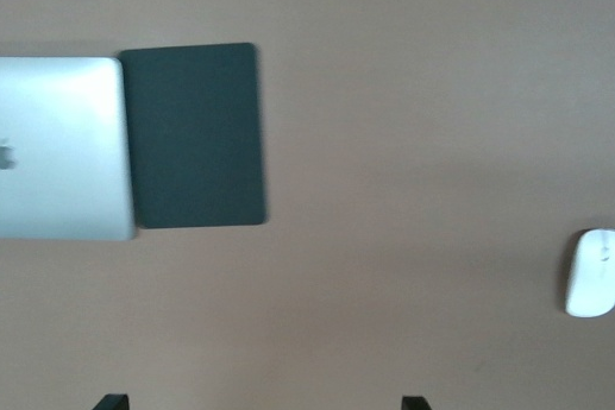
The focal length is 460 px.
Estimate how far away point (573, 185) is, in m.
0.544
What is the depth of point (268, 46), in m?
0.511
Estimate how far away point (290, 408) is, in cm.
63.5
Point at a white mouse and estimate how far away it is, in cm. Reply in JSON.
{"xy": [601, 259], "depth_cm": 54.3}
